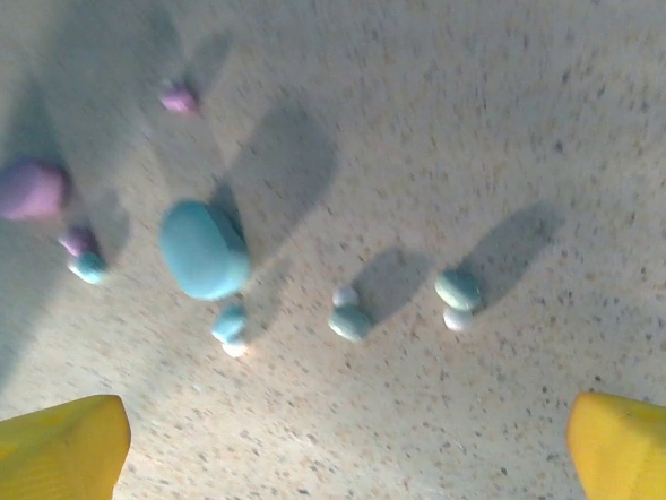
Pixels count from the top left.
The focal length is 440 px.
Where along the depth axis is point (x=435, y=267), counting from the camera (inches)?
Depth: 8.3 in.
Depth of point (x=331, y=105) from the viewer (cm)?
Maybe 24.3 cm.
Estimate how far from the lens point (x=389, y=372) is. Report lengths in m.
Its depth is about 0.217 m.
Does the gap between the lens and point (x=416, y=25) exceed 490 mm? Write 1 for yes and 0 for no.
0
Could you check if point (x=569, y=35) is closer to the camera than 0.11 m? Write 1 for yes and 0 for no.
0
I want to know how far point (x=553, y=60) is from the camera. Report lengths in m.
Approximately 0.197 m.
